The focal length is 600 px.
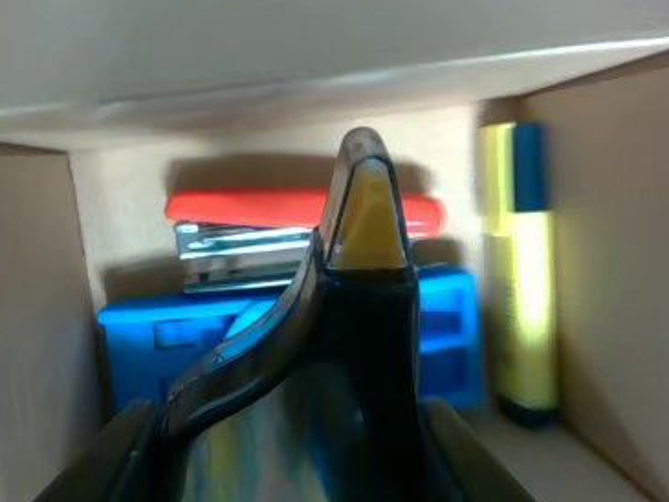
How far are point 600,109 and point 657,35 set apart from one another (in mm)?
47

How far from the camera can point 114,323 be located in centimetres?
22.3

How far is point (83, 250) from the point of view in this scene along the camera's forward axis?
0.229 metres

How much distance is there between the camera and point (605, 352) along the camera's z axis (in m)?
0.209

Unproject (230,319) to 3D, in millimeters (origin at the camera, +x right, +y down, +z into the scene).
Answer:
(-39, 25, 220)

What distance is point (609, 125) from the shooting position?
185mm

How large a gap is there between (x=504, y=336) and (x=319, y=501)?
0.556ft

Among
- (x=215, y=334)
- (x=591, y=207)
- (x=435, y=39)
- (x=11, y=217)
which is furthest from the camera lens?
(x=215, y=334)

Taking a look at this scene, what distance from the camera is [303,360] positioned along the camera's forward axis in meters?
0.077

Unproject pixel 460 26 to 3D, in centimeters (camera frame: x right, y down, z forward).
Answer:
(2.9, -5.3, 14.1)

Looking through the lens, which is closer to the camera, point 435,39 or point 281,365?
point 281,365

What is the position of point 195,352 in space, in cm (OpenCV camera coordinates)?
(-5.4, 3.9, 22.7)

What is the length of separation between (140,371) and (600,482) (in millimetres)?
166

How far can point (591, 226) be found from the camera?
8.07 inches

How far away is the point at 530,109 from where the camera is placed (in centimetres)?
23.0

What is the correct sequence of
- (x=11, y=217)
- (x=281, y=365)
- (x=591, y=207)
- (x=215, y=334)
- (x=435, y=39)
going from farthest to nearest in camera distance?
(x=215, y=334) > (x=591, y=207) > (x=11, y=217) > (x=435, y=39) > (x=281, y=365)

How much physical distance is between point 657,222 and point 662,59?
0.044 meters

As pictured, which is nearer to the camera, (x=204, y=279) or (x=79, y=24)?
(x=79, y=24)

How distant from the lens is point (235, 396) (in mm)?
78

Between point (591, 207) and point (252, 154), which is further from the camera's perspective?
point (252, 154)

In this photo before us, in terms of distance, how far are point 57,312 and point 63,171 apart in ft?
0.179

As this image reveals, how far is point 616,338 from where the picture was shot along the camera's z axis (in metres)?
0.201

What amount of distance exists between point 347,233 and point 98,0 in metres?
0.118
